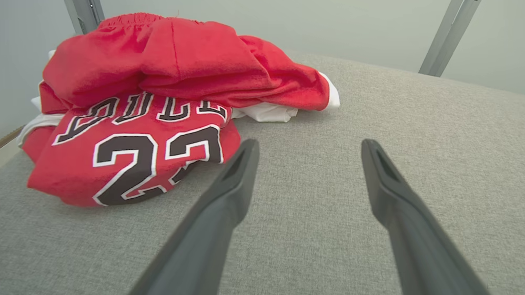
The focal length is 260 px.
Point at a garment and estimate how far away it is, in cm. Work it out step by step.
Position in the image: (148, 79)
Opposite edges: (31, 157), (266, 41)
Apparent size = sqrt((266 - 31)^2 + (157 - 41)^2) = 262 px
True size ≈ 22.4 cm
Distance = focal length * true size / apparent size = 260 * 22.4 / 262 = 22.2 cm
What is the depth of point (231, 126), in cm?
26.3
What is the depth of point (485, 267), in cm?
20.1
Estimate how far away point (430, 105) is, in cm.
37.0
